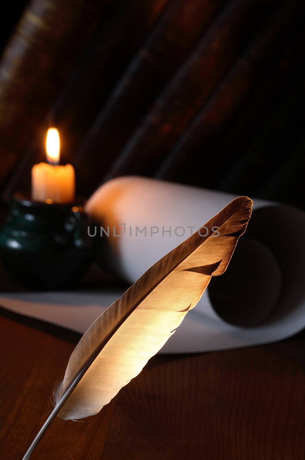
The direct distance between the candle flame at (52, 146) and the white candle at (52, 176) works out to 0.7 inches.
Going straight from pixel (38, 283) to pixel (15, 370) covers 3.5 inches.
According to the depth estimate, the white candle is 13.0 inches from the camera.
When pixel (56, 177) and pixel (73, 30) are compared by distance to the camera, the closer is pixel (56, 177).
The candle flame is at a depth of 13.1 inches.
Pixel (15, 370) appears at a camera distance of 9.9 inches.
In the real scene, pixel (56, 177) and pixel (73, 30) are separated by 4.5 inches, point to point.
